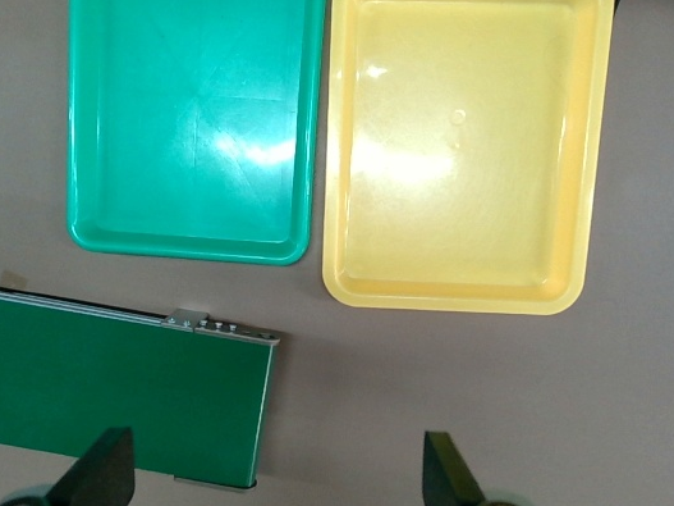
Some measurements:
| depth at the surface at (x=556, y=155) (centimetres) | 52.0 |
| est. distance the surface at (x=556, y=155) to the surface at (x=58, y=30) (centimetres) | 53.5 |
| depth reading for the surface at (x=324, y=132) (centimetres) | 51.3 |
| sensor-to-surface at (x=462, y=212) distance (centimetres) | 52.7 |
